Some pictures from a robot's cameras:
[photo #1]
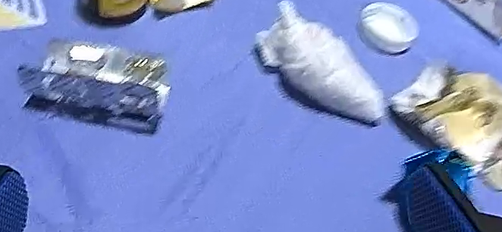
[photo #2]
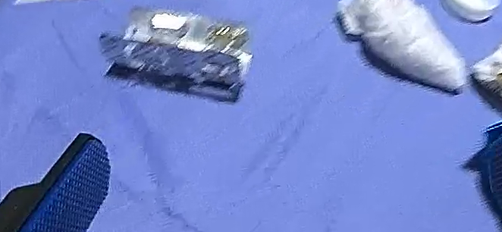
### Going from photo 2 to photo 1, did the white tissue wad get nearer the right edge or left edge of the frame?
left edge

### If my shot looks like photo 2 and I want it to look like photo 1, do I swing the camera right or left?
right

